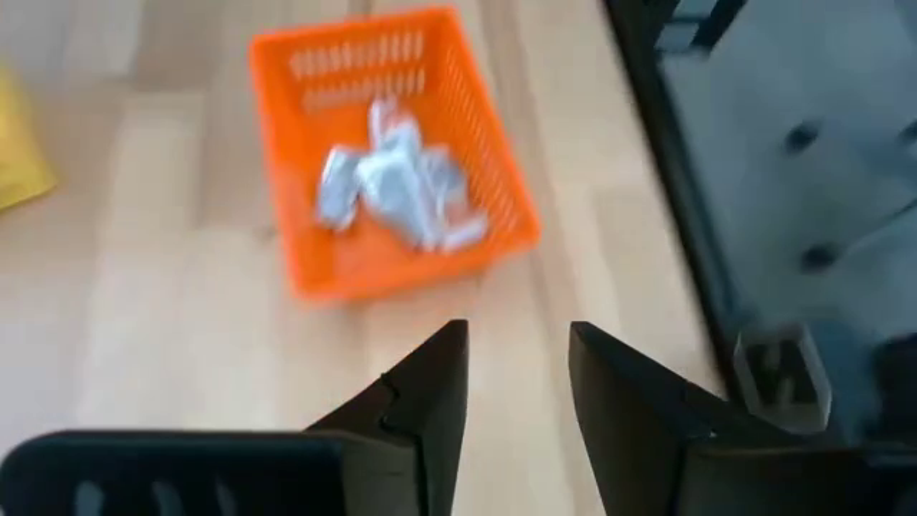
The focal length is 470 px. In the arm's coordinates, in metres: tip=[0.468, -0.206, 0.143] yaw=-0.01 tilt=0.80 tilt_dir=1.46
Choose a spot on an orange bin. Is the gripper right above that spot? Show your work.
Orange bin: at (325, 66)
Going straight down, the gripper lands at: (453, 418)
Offset right in the picture ≈ -0.080 m
Offset up in the picture ≈ 0.185 m
Picture right, in the arm's axes = (cos(yaw), sin(yaw)) = (cos(-0.01), sin(-0.01)) = (1.000, -0.010)
Picture up, in the arm's axes = (-sin(yaw), cos(yaw)) = (0.010, 1.000)
Move = offset right × picture right + offset up × picture up = -0.080 × (1.000, -0.010) + 0.185 × (0.010, 1.000) = (-0.078, 0.186) m
New position = tip + move = (0.468, -0.206) + (-0.078, 0.186) = (0.390, -0.020) m
Length of the move = √((-0.078)² + 0.186²) = 0.202 m
Lined up (within 0.02 m)? 0.202 ≥ 0.02, so no
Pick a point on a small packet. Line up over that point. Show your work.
Small packet: at (338, 187)
Going straight down, the gripper lands at: (453, 418)
Offset right in the picture ≈ -0.069 m
Offset up in the picture ≈ 0.122 m
Picture right, in the arm's axes = (cos(yaw), sin(yaw)) = (cos(-0.01), sin(-0.01)) = (1.000, -0.010)
Picture up, in the arm's axes = (-sin(yaw), cos(yaw)) = (0.010, 1.000)
Move = offset right × picture right + offset up × picture up = -0.069 × (1.000, -0.010) + 0.122 × (0.010, 1.000) = (-0.068, 0.123) m
New position = tip + move = (0.468, -0.206) + (-0.068, 0.123) = (0.400, -0.083) m
Length of the move = √((-0.068)² + 0.123²) = 0.141 m
Lined up before the move (within 0.02 m)? 0.141 ≥ 0.02, so no
